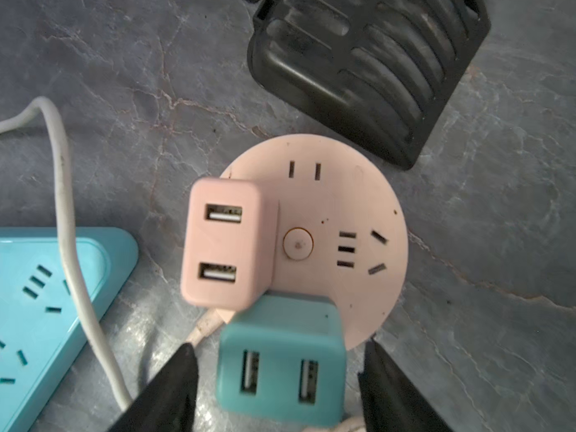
From the camera's viewpoint, the closer of the pink twin plug seen at <226, 245> and the spot at pixel <82, 34> is the pink twin plug seen at <226, 245>.
Of the round pink socket seen at <347, 202> and the spot at pixel <422, 280>, the one in front from the camera's view is the round pink socket seen at <347, 202>.
The actual distance between the round pink socket seen at <347, 202> and the pink twin plug seen at <226, 245> is close to 2.6 in.
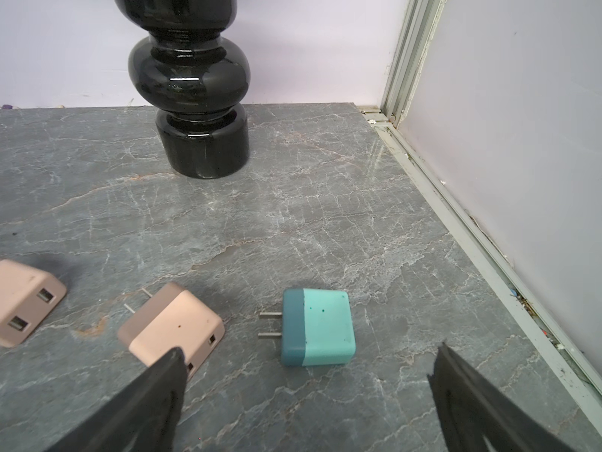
From the camera's viewpoint, the closer of the teal cube plug seen at <317, 326> and the spot at pixel <205, 208> is the teal cube plug seen at <317, 326>.
Of the spot at pixel <114, 300> and the spot at pixel <113, 140>, the one in front from the camera's view is the spot at pixel <114, 300>.
The actual distance between the teal cube plug seen at <317, 326> and the spot at pixel <205, 208> is close to 6.2 in.
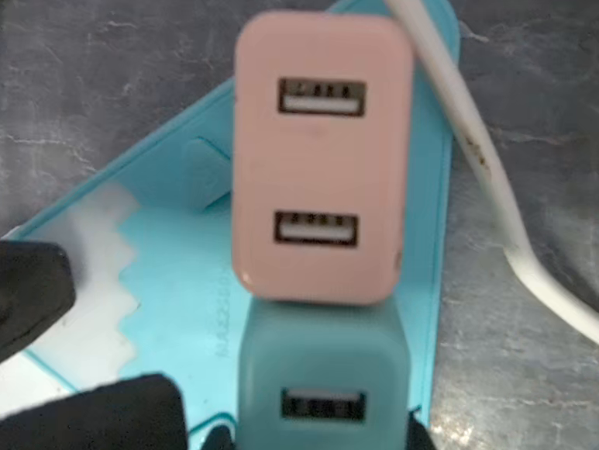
From the camera's viewpoint, the closer of the spot at pixel <268, 38> and the spot at pixel <587, 126> is the spot at pixel <268, 38>.
Of the spot at pixel <16, 280> and the spot at pixel <242, 409>, the one in front from the camera's view is the spot at pixel <242, 409>.
The actual distance between the spot at pixel <449, 246> and the teal plug seen at <318, 347> is close to 3.4 in.
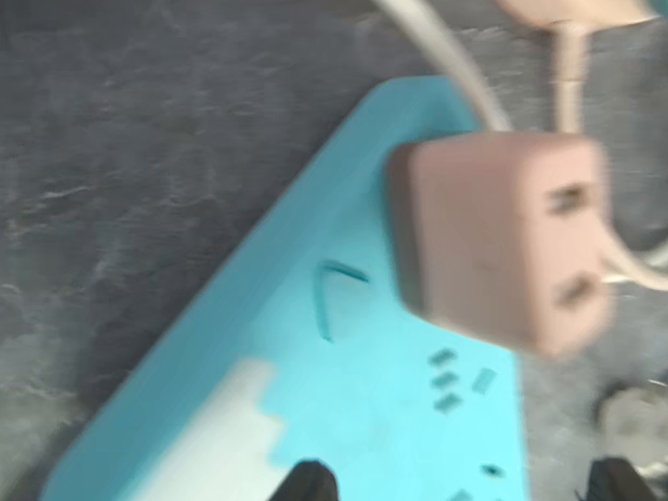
From the camera's viewpoint, the closer of the pink plug seen at <499, 240> and the spot at pixel <584, 13> is the pink plug seen at <499, 240>.
Of the spot at pixel <309, 213> and the spot at pixel <563, 141>, the one in front from the camera's view is the spot at pixel <563, 141>.
The actual distance between the pink plug seen at <499, 240> and the spot at pixel <274, 52> is close to 3.3 in.
